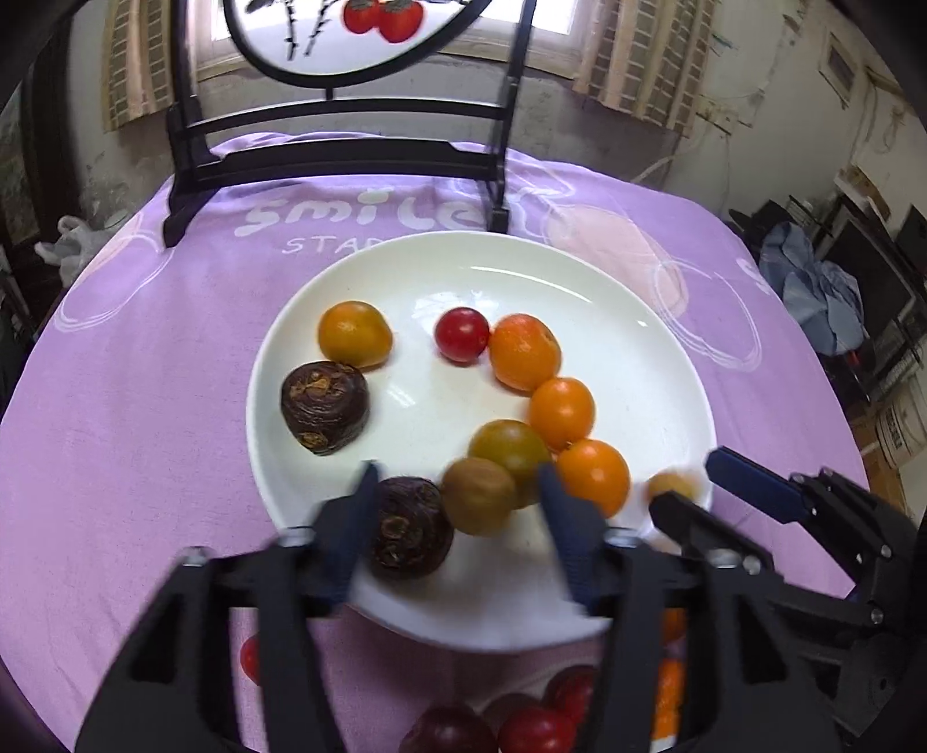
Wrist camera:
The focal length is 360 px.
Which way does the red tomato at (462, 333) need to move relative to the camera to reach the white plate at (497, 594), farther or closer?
closer

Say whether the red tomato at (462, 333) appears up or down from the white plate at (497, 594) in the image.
up

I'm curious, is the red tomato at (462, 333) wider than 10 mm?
yes

